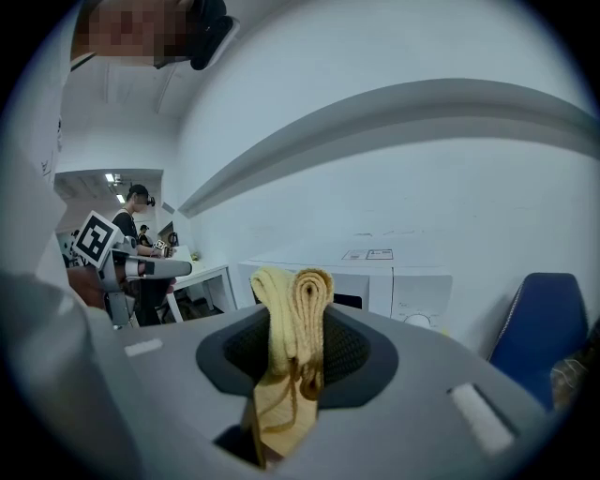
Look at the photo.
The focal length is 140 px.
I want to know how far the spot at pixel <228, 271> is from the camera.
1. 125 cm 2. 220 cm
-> 1.
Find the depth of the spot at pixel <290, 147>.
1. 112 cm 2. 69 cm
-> 2.
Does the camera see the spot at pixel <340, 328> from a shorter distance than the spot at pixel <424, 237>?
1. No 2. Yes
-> 2.
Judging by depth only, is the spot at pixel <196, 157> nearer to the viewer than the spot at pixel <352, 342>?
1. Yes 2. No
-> 2.
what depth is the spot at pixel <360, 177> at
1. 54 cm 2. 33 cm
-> 1.
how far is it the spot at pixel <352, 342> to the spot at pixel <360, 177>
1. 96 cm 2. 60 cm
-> 2.
